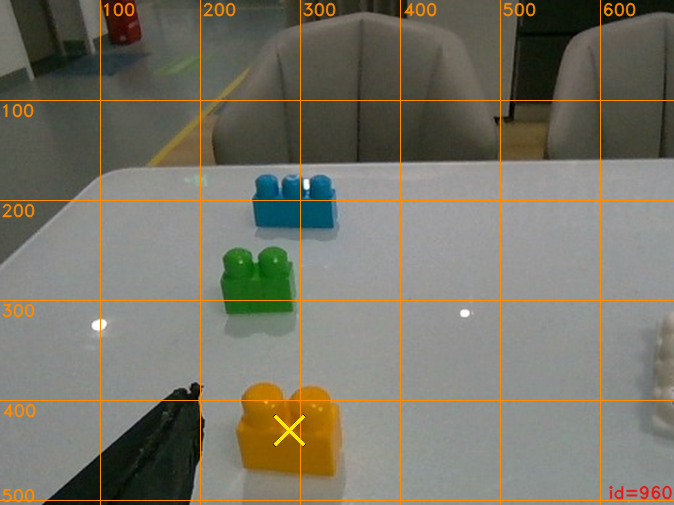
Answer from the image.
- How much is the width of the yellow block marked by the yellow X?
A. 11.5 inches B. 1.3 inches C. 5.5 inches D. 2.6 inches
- D. 2.6 inches
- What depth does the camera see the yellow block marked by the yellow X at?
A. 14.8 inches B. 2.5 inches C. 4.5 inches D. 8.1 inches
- A. 14.8 inches
